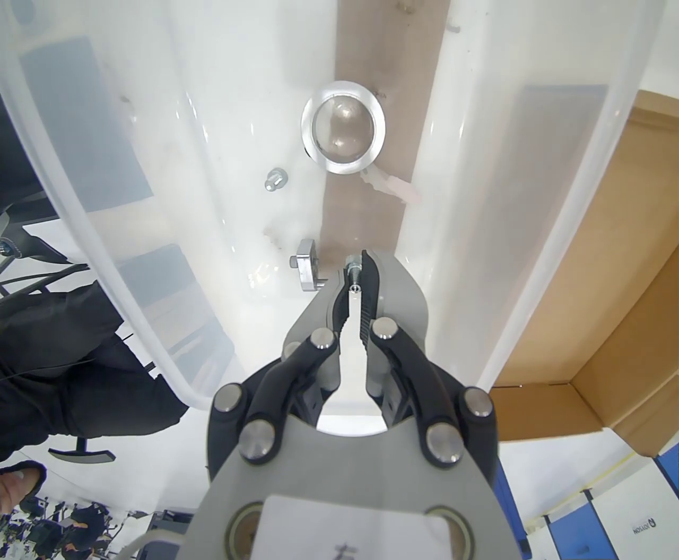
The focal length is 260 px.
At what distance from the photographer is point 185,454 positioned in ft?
7.214

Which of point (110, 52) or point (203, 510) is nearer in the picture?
point (203, 510)

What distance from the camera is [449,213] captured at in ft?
0.635

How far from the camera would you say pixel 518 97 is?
14.8 cm

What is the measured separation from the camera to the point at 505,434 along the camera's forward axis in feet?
0.903

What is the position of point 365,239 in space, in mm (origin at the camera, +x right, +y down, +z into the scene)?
(14, -23, 205)

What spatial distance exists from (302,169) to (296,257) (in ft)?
0.213

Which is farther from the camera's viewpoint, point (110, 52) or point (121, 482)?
point (121, 482)

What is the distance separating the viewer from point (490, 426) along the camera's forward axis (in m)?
0.065

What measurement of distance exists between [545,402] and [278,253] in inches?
14.29

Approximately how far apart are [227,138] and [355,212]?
3.92 inches

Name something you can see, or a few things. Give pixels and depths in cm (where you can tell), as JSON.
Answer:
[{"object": "small threaded screw", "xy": [352, 266], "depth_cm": 12.7}, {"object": "small bolt", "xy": [274, 180], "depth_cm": 16.8}, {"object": "white plastic clip", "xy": [389, 184], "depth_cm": 18.0}, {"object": "clear plastic tray", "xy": [551, 222]}, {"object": "round metal ring", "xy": [344, 128]}]

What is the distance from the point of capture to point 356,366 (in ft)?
0.972

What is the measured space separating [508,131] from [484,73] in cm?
3.8

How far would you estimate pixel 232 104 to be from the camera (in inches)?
5.85

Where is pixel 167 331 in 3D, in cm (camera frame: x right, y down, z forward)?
(-10.9, 3.8, 14.5)

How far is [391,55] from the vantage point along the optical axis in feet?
0.453
